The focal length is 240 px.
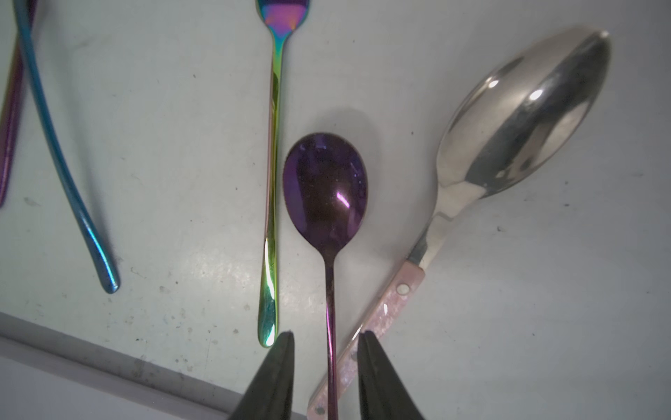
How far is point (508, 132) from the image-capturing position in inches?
3.46

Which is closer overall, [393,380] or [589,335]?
[393,380]

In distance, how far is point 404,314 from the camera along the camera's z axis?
13.1 cm

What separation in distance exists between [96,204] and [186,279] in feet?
0.210

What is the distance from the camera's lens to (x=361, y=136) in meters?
0.113

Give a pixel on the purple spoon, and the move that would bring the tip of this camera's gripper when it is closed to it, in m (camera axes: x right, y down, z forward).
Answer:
(325,189), offset (-0.002, -0.059, 0.009)

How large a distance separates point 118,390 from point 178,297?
0.263ft

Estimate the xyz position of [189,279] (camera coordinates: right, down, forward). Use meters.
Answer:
(-0.082, 0.038, 0.139)

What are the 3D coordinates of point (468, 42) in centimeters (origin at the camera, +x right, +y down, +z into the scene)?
(6.0, -6.7, 10.1)

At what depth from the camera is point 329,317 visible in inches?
4.97

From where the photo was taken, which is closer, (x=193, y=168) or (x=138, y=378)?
(x=193, y=168)

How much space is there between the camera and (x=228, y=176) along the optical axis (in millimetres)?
123

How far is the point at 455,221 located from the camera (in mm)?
117

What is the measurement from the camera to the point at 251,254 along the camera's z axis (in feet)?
0.431

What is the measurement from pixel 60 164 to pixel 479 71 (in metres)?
0.214

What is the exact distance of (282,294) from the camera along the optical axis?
0.135 metres

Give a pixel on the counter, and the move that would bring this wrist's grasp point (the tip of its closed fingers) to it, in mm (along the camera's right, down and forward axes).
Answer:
[145,146], offset (-97, -82, 28)

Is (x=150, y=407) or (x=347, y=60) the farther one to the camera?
(x=150, y=407)

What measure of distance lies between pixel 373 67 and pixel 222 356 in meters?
0.176
